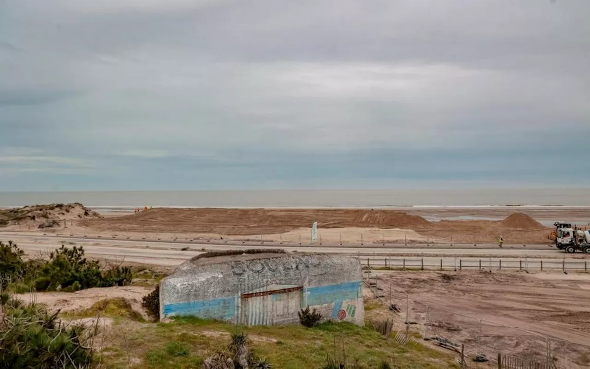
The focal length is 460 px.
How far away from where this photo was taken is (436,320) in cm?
2297

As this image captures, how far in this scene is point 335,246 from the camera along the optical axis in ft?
159

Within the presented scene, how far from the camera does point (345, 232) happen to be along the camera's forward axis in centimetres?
6050

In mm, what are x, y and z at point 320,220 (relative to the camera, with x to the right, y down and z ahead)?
(4031, 5732, 73438)

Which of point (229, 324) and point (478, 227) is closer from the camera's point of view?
point (229, 324)

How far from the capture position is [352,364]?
42.3ft

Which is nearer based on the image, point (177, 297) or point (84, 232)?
point (177, 297)

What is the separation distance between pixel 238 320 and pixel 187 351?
15.1 ft

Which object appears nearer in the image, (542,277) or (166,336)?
(166,336)

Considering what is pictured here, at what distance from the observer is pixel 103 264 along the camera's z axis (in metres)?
36.9

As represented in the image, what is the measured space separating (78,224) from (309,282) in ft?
203

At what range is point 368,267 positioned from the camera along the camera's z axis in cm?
3369

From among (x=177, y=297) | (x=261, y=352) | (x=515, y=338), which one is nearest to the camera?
(x=261, y=352)

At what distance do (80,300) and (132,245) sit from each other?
34007 mm

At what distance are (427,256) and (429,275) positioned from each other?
9.66 meters

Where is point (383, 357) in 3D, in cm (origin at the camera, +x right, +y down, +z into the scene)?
(281, 550, 1455)

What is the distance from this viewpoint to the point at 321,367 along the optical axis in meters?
12.4

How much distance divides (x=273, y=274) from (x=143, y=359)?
6.91 meters

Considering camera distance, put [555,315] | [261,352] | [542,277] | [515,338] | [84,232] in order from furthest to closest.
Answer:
[84,232], [542,277], [555,315], [515,338], [261,352]

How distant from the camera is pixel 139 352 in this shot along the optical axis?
12.1 metres

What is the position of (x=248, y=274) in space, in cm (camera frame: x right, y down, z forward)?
(-176, 340, 1736)

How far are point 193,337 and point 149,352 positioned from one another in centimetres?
164

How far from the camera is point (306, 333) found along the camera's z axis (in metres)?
16.5
